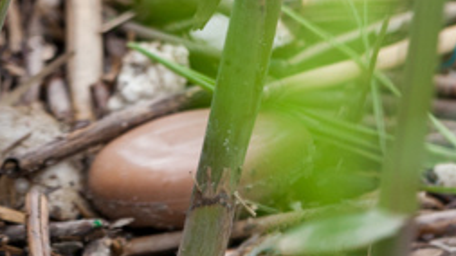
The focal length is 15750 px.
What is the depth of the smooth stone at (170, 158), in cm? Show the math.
Edge pixels: (90, 197), (307, 129)
True size ≈ 6.6 cm
Size in pixels = √((307 - 90)² + (197 - 129)²) = 227 px
Distance from the camera = focal length · true size / size in pixels = 15750 · 6.6 / 227 = 457.9 cm
